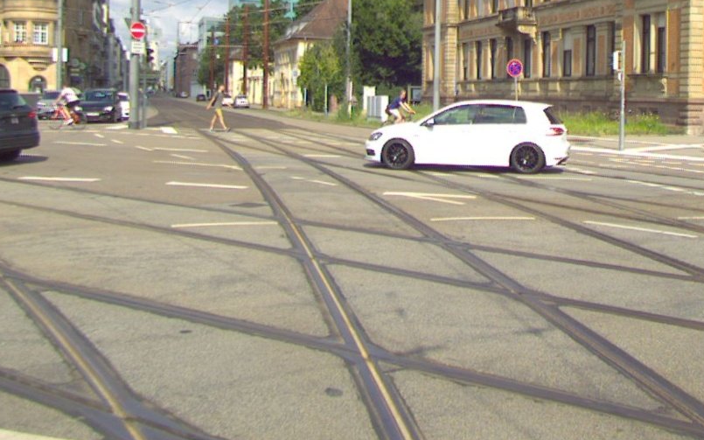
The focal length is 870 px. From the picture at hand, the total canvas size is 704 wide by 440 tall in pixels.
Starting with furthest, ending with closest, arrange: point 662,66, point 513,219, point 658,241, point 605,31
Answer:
point 605,31 → point 662,66 → point 513,219 → point 658,241

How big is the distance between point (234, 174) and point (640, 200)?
23.2 ft

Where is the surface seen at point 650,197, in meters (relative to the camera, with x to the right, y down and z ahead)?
(4.46, -0.31, 12.66)

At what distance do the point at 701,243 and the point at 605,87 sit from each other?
35379 millimetres

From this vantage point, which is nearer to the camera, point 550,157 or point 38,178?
point 38,178

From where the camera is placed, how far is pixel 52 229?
30.6ft

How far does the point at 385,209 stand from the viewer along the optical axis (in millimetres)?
11229

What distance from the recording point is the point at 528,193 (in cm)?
1295

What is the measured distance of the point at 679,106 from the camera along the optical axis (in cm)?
3493

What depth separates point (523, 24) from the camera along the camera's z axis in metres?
49.3

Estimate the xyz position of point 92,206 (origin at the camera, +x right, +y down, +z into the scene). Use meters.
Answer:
(-3.20, -0.20, 11.26)

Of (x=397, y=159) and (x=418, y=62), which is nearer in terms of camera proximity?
(x=397, y=159)

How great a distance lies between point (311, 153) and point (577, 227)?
39.1 ft

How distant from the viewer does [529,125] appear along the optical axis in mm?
16485

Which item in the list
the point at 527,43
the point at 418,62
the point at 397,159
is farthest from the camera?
the point at 418,62

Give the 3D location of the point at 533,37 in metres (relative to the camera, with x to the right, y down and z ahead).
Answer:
(10.73, -10.27, 49.63)

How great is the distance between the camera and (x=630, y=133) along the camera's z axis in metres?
33.6

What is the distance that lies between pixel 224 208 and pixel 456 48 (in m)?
53.4

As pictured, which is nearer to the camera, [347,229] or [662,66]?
[347,229]

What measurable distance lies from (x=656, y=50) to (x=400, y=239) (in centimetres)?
3161

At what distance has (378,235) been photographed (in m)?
9.05

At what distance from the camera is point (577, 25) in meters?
44.6

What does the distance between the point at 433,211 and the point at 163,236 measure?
3.48 m
